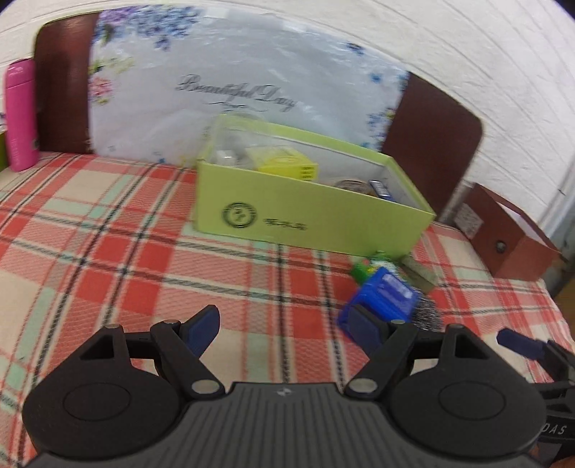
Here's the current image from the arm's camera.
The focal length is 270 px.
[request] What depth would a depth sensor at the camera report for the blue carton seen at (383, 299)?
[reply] Roughly 214 millimeters from the viewpoint.
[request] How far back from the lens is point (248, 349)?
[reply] Close to 206 millimeters.
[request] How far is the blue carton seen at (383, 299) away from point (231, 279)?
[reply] Around 143 millimeters.
